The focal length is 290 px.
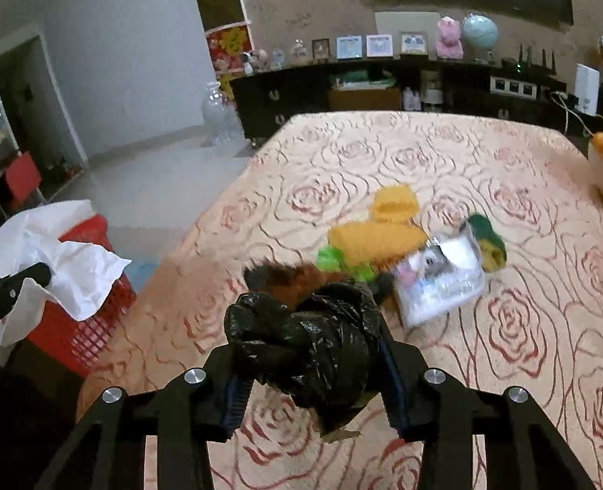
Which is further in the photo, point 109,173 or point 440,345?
point 109,173

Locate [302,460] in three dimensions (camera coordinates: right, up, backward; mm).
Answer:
(-1, -133, -144)

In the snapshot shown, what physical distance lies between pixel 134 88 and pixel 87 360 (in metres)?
2.636

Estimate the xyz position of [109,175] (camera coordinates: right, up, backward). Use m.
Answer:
(-1.742, 0.638, -2.149)

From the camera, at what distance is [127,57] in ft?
5.855

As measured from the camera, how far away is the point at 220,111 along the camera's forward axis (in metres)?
1.738

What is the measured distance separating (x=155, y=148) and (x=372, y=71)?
1.988 meters

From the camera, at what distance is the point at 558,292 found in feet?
0.594

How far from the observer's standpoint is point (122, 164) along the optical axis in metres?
2.243

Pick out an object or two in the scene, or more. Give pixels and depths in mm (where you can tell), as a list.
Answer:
- basket (91,323)
- clear packet (439,276)
- rose-patterned cloth (528,319): 176 mm

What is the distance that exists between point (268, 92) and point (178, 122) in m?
1.249

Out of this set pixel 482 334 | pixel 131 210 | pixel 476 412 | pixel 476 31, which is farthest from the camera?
pixel 131 210

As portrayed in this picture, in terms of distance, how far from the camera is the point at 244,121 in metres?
1.477

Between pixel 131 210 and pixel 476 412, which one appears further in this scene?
pixel 131 210

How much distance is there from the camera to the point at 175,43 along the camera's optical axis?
64.80 inches

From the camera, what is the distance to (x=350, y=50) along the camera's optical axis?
1134 mm

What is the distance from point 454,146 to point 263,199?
0.321m

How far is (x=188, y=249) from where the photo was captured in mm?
328
